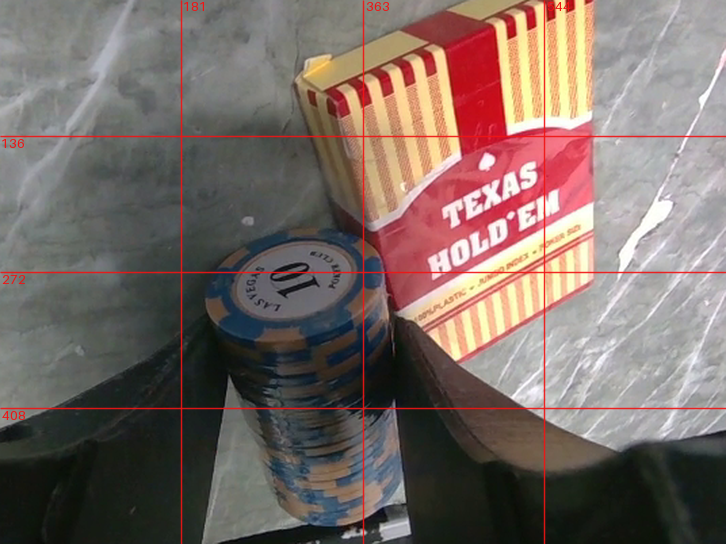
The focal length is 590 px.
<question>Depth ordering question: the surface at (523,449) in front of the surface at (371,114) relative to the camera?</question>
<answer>Yes.</answer>
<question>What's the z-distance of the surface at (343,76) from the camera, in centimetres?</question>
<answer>11.9 centimeters.</answer>
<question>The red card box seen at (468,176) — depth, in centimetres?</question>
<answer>13.8 centimeters.</answer>
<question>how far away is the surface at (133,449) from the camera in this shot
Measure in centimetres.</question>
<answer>7.5 centimeters.</answer>
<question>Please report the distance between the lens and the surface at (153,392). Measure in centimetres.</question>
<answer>9.2 centimeters.</answer>
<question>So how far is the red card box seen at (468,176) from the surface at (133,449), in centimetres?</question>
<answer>9.5 centimeters.</answer>
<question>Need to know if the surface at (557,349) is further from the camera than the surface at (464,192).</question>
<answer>Yes.</answer>
